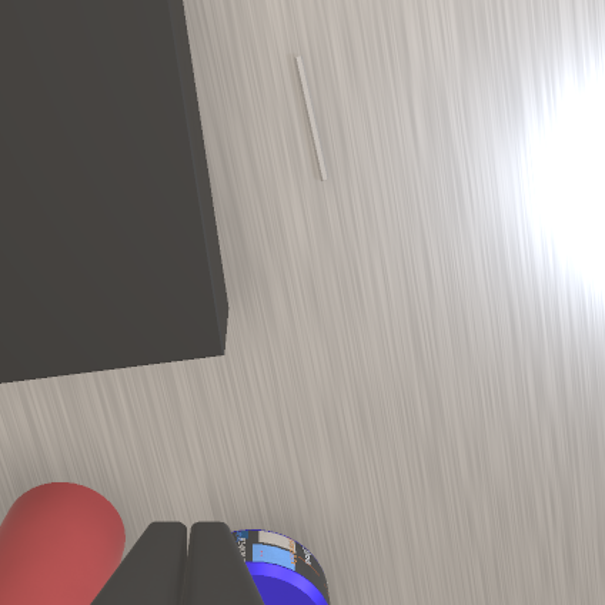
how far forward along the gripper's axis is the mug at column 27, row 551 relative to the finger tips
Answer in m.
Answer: Around 0.155 m
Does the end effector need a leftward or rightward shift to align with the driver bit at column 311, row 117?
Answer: Right
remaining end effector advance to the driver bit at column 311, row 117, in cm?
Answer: Around 20.4 cm
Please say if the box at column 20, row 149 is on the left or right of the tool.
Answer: Left
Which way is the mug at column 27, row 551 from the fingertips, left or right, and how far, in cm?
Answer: Left 8.8 cm
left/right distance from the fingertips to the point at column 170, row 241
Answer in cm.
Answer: Left 1.8 cm
